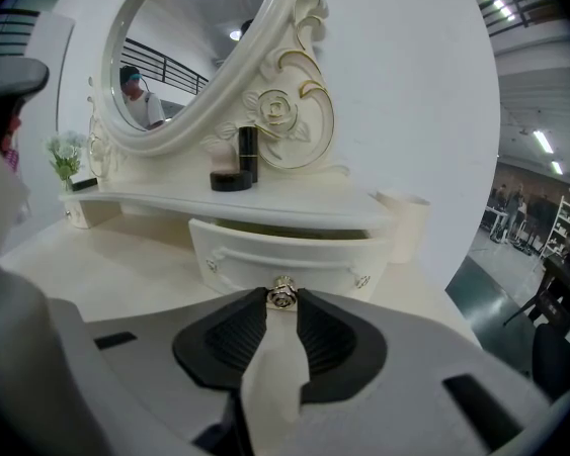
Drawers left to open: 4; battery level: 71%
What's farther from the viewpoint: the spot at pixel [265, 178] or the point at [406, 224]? The spot at pixel [265, 178].
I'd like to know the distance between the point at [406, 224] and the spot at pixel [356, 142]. 15 cm.
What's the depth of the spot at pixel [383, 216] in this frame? 12 cm.
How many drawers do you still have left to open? I have 4 drawers left to open.
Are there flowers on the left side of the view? Yes, there are.
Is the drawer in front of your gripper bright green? No, it's white.
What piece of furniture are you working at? A white vanity table.
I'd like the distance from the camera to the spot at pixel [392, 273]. 18 cm.
